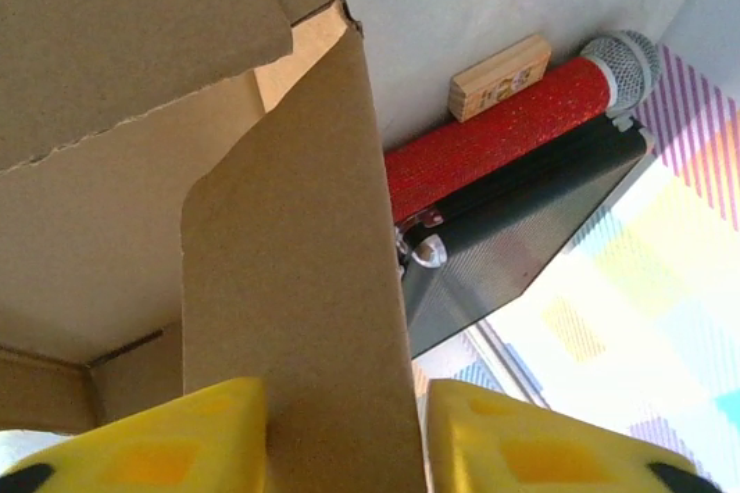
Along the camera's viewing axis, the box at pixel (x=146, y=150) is 20 centimeters out.
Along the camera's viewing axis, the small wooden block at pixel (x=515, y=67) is 31 centimeters out.
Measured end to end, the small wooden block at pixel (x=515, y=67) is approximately 7 centimeters.
